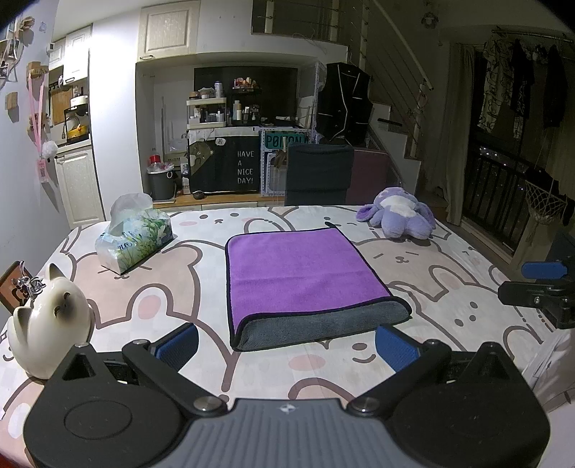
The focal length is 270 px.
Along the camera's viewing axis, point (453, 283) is 0.525 meters out.
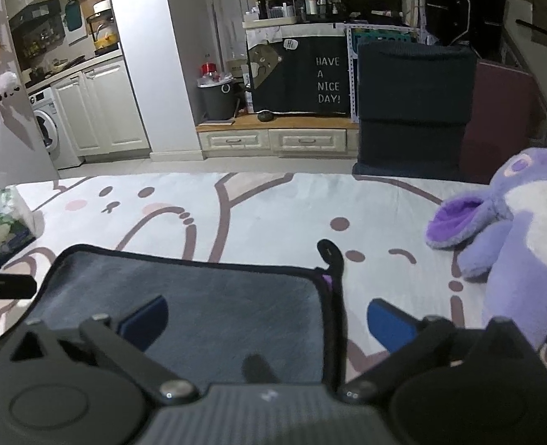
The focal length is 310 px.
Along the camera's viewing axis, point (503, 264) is 0.181 meters out.
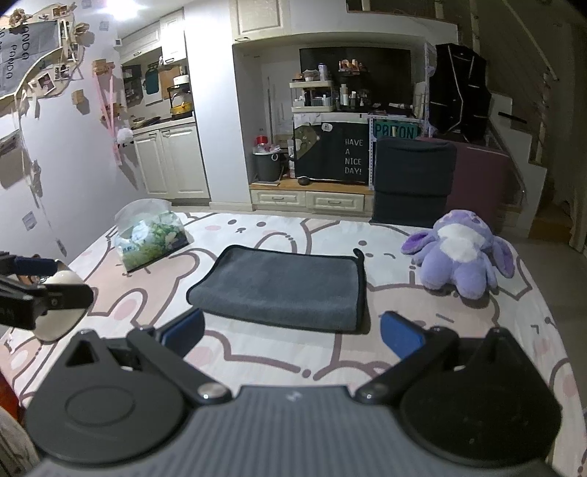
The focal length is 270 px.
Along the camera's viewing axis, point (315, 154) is 2.168 meters out.
